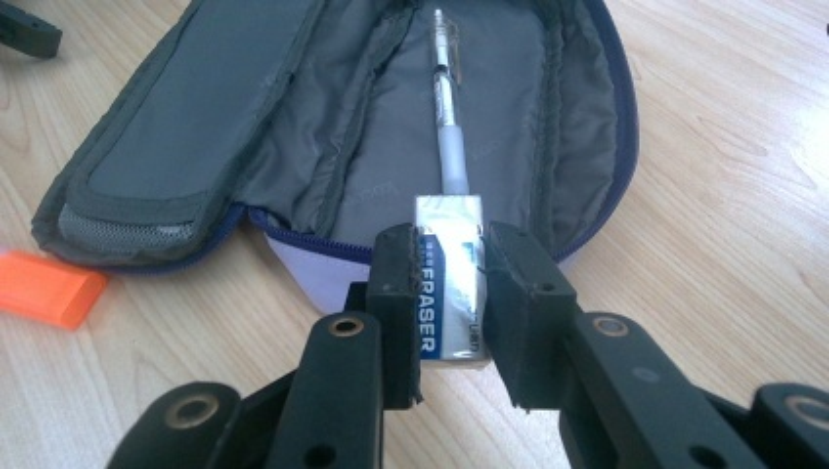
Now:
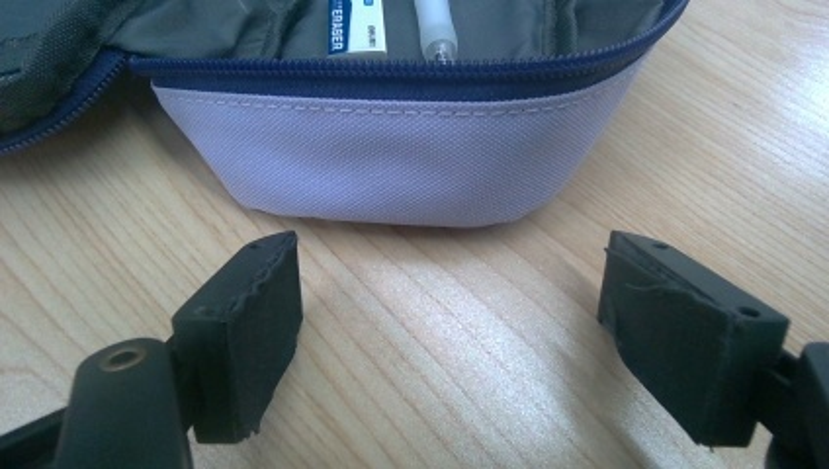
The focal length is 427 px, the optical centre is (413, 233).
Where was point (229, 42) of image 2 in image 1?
[307, 182]
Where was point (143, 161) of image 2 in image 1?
[248, 269]
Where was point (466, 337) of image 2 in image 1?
[464, 411]
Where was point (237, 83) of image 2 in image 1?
[327, 251]
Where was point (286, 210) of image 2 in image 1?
hidden
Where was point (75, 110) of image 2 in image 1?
[215, 247]
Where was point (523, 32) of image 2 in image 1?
[516, 182]
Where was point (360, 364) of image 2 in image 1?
[396, 426]
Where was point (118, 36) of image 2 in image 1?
[241, 194]
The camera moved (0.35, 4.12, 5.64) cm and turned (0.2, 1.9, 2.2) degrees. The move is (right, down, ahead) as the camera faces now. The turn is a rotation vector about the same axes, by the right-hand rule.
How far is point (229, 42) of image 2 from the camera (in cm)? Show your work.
In image 1: (307, 182)
Lens distortion: small
With the camera's turn undone = (307, 182) rotated by (-0.2, -1.9, -2.2) degrees = (290, 187)
Disparity in y = 187 - 42 = 145 px
Pixels from centre = 187 - 233 = -46 px
Depth = (focal length · move down - pixels from centre · move ahead) / disparity = (427 · 4.12 - (-46) · 5.64) / 145 = (1759.24 - (-259.44)) / 145 = 2018.68 / 145 = 13.9 cm
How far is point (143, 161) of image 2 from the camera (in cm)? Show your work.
In image 1: (248, 269)
Lens distortion: small
With the camera's turn undone = (248, 269) rotated by (-0.2, -1.9, -2.2) degrees = (233, 278)
Disparity in y = 278 - 161 = 117 px
Pixels from centre = 278 - 233 = 45 px
Depth = (focal length · move down - pixels from centre · move ahead) / disparity = (427 · 4.12 - 45 · 5.64) / 117 = (1759.24 - 253.8) / 117 = 1505.44 / 117 = 12.9 cm
